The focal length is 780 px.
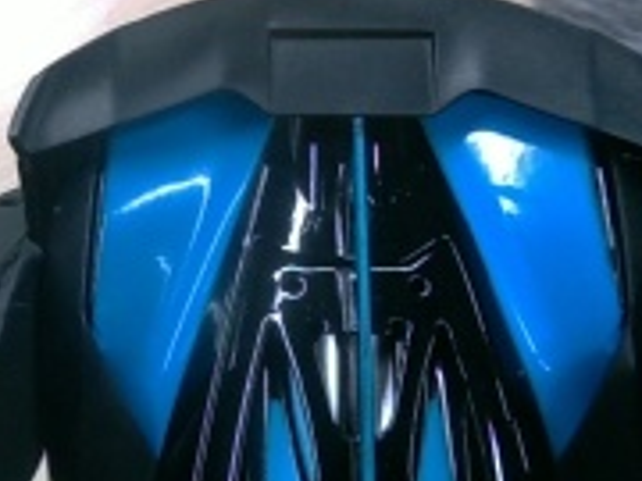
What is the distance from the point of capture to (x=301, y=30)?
0.241 feet

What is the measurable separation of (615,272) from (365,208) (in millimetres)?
25

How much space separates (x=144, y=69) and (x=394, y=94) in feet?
0.080

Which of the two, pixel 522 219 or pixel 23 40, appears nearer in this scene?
pixel 522 219

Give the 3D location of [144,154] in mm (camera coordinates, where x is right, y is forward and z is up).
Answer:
(-17, 74, 8)

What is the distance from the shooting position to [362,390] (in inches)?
2.87

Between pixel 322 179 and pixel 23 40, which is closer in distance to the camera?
pixel 322 179

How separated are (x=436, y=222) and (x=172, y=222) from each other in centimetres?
2.5

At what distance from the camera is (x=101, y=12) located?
9.25 inches

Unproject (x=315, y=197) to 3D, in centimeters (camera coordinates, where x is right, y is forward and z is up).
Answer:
(-0.1, 7.4, 0.4)

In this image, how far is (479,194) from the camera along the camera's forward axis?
0.243ft

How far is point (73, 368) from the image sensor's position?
0.076 metres

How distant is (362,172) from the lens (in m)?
0.074

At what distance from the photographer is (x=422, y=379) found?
7.4 centimetres

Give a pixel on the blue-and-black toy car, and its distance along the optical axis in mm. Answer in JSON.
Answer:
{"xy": [354, 340], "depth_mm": 73}

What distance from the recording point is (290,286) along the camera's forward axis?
0.073m

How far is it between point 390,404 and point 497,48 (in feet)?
0.116
